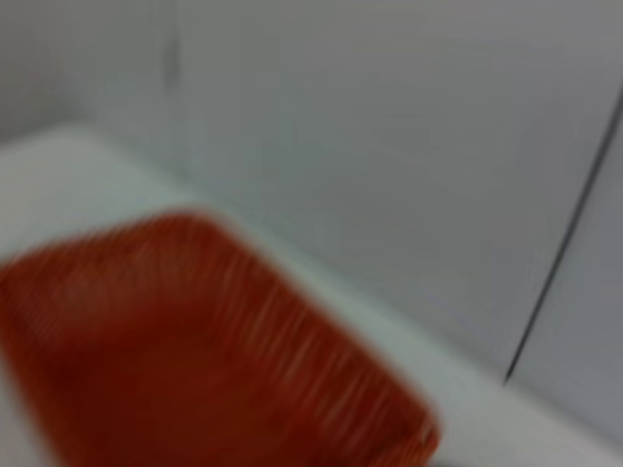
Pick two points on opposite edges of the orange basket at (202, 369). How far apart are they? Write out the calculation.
Actual size ≈ 20.6 cm
Opposite edges: (60, 459), (308, 301)
Size in the image = √((308 - 60)² + (459 - 301)²) = 294 px
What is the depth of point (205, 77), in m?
0.661
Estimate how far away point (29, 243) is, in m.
0.665
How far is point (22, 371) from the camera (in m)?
0.440
